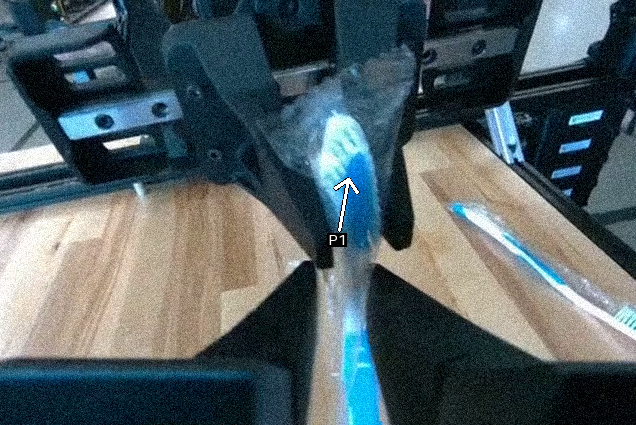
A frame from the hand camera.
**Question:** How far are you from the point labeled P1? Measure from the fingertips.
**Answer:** 3.5 centimetres

